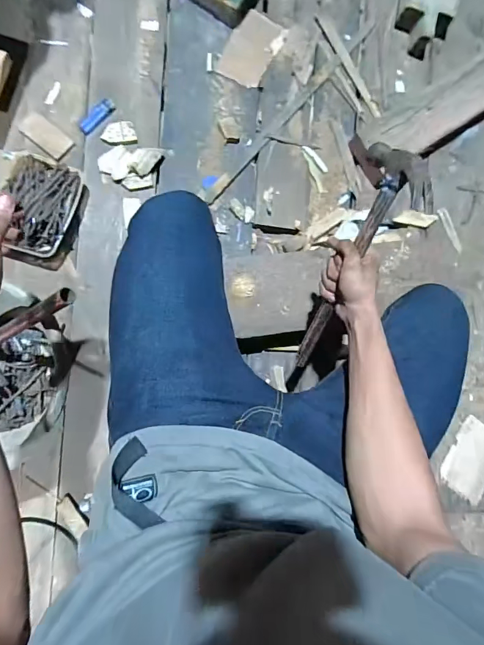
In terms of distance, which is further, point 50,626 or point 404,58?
point 404,58

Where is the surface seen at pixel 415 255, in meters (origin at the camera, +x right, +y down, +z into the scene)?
(0.340, -0.131, 0.759)

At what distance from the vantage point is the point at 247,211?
0.766m

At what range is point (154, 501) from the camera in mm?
386

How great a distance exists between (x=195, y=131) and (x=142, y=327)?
1.625 feet

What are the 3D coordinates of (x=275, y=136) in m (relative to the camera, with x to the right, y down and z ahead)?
(0.068, -0.379, 0.789)

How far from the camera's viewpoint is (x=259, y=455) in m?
0.414

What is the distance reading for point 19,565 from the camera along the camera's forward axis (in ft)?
1.115

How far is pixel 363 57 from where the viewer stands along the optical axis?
84.4cm

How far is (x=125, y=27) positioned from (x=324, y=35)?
0.411 m

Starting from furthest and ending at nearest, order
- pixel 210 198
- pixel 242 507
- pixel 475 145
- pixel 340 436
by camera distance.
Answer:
1. pixel 475 145
2. pixel 210 198
3. pixel 340 436
4. pixel 242 507

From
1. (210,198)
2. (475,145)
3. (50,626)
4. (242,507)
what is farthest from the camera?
(475,145)

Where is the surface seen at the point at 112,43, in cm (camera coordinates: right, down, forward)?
(-25.0, -54.1, 75.0)

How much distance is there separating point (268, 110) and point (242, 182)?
0.555 ft

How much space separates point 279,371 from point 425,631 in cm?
51.7

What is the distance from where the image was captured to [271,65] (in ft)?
2.598

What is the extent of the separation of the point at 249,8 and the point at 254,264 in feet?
1.794

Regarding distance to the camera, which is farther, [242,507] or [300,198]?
[300,198]

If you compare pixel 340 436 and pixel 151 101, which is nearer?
pixel 340 436

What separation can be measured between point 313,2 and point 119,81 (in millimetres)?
456

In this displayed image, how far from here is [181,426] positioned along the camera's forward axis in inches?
17.76

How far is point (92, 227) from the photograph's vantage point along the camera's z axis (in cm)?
72.7

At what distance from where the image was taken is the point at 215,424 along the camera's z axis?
0.446m
